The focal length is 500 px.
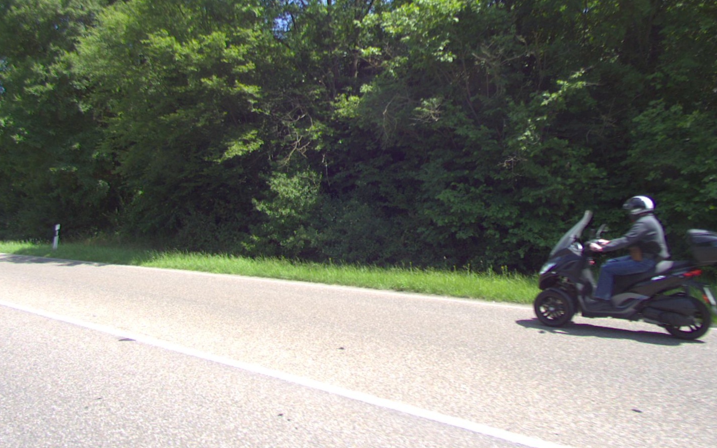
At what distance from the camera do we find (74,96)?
2529 cm

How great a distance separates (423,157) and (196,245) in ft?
30.7

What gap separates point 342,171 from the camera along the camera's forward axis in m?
15.9

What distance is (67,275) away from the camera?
40.7 ft

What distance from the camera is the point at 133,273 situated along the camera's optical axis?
42.4 ft

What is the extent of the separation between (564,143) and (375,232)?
5458mm

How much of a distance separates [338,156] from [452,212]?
17.9 ft

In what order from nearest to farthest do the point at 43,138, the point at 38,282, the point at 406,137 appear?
1. the point at 38,282
2. the point at 406,137
3. the point at 43,138

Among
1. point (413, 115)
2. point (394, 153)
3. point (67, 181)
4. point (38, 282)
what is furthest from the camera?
point (67, 181)

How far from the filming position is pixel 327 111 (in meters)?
17.9

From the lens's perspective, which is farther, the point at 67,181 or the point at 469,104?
the point at 67,181

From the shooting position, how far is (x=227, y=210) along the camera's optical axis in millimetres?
19422

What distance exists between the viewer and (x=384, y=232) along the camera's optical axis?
13.8 meters

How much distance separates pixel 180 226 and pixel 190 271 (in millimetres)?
7510

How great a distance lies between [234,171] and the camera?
57.2 feet

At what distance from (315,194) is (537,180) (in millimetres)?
6596

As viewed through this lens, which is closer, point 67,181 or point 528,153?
point 528,153

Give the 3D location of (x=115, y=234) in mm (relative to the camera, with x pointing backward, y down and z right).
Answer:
(-24181, 496, -11924)

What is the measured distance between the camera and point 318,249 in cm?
1438

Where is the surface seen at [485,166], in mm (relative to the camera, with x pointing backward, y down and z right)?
(-12670, -1415, 3221)

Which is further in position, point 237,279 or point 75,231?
point 75,231

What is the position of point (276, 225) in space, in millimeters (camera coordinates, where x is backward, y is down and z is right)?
(-15322, 45, -2535)

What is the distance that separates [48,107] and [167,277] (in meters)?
14.8
